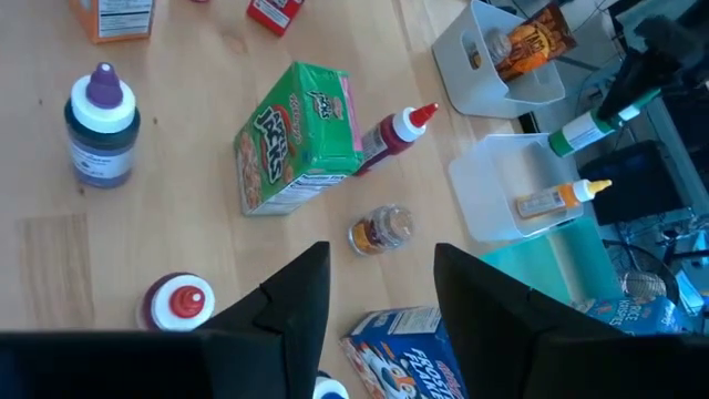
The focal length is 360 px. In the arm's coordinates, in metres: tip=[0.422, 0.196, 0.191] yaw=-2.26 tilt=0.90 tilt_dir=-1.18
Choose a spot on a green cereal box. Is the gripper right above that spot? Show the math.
Green cereal box: pixel (299, 140)
Spot straight below the gripper: (227, 311)
Error right in the picture ≈ 0.006 m
Error up in the picture ≈ 0.094 m
Picture right, in the arm's axes = (cos(yaw), sin(yaw)) = (cos(-2.26), sin(-2.26)) = (-0.636, -0.772)
Picture up, in the arm's axes = (-sin(yaw), cos(yaw)) = (0.772, -0.636)
Move = error right * picture right + error up * picture up = 0.006 * (-0.636, -0.772) + 0.094 * (0.772, -0.636) = (0.069, -0.064) m
New position = tip + move = (0.422, 0.196) + (0.069, -0.064) = (0.491, 0.132) m
Length of the move = sqrt(0.069^2 + (-0.064)^2) = 0.094 m
Lined up (within 0.02 m)? 0.094 >= 0.02, so no
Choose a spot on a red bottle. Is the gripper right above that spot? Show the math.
Red bottle: pixel (392, 136)
Spot straight below the gripper: (227, 311)
Error right in the picture ≈ 0.105 m
Error up in the picture ≈ 0.149 m
Picture right, in the arm's axes = (cos(yaw), sin(yaw)) = (cos(-2.26), sin(-2.26)) = (-0.636, -0.772)
Picture up, in the arm's axes = (-sin(yaw), cos(yaw)) = (0.772, -0.636)
Move = error right * picture right + error up * picture up = 0.105 * (-0.636, -0.772) + 0.149 * (0.772, -0.636) = (0.048, -0.176) m
New position = tip + move = (0.422, 0.196) + (0.048, -0.176) = (0.470, 0.020) m
Length of the move = sqrt(0.048^2 + (-0.176)^2) = 0.182 m
Lined up (within 0.02 m)? 0.182 >= 0.02, so no
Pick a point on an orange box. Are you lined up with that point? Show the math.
Orange box: pixel (116, 20)
Spot straight below the gripper: (227, 311)
Error right in the picture ≈ -0.117 m
Error up in the picture ≈ 0.197 m
Picture right, in the arm's axes = (cos(yaw), sin(yaw)) = (cos(-2.26), sin(-2.26)) = (-0.636, -0.772)
Picture up, in the arm's axes = (-sin(yaw), cos(yaw)) = (0.772, -0.636)
Move = error right * picture right + error up * picture up = -0.117 * (-0.636, -0.772) + 0.197 * (0.772, -0.636) = (0.226, -0.035) m
New position = tip + move = (0.422, 0.196) + (0.226, -0.035) = (0.648, 0.161) m
Length of the move = sqrt(0.226^2 + (-0.035)^2) = 0.229 m
Lined up (within 0.02 m)? 0.229 >= 0.02, so no
